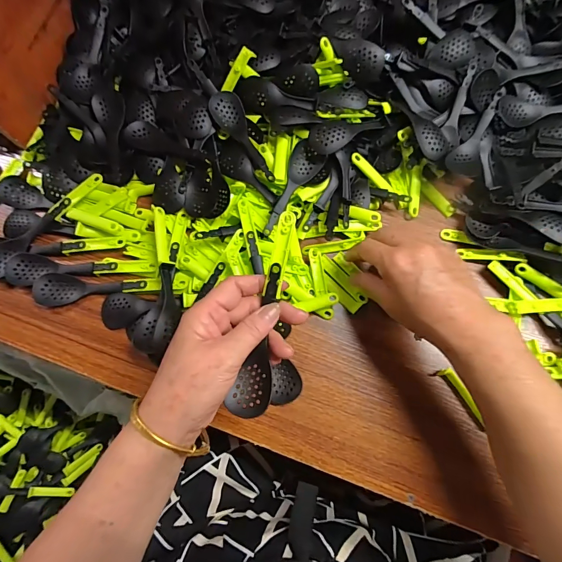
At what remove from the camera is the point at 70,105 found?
445mm

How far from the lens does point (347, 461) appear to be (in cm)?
36.3

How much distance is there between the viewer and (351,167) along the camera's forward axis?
0.429 metres

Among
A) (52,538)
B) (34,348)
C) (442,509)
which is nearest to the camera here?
(52,538)

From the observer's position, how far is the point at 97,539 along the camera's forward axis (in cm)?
24.2

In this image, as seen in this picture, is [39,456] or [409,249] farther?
[39,456]

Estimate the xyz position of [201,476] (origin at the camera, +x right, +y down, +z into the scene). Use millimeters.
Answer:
(-97, 239, 424)

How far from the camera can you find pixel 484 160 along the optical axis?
0.415 metres

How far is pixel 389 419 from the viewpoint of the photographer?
14.87 inches

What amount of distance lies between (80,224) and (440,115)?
0.463 meters

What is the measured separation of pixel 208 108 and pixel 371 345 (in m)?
0.348

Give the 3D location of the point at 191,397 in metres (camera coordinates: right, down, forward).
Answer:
(-0.062, 0.081, 0.242)

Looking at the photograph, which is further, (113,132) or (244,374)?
(113,132)

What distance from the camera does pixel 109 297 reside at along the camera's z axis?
40.8 cm

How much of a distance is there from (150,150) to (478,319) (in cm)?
41.0

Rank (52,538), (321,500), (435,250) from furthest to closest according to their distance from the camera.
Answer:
(321,500) → (435,250) → (52,538)

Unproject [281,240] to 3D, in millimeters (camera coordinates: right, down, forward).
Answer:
(0, -36, 303)

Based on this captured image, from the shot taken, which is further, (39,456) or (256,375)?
(39,456)

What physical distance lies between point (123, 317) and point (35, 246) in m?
0.150

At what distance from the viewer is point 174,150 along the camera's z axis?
0.432 metres

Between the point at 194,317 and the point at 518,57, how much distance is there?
49.3 cm

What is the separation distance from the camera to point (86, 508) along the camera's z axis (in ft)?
0.798

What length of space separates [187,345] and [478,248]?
1.171 feet
